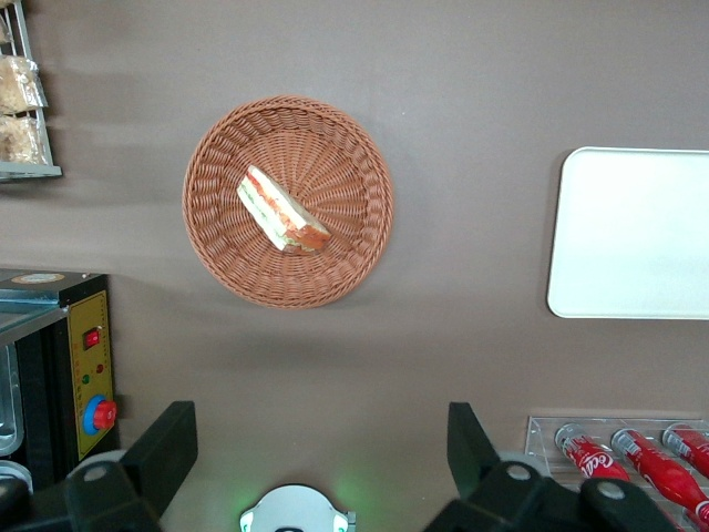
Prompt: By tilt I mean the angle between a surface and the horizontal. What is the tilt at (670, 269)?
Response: About 0 deg

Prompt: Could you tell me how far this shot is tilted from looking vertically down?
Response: About 11 deg

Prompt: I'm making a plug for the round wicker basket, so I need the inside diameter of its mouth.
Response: About 274 millimetres

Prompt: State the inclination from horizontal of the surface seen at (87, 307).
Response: About 88 deg

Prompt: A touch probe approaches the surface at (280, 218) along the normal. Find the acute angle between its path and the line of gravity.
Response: About 45 deg

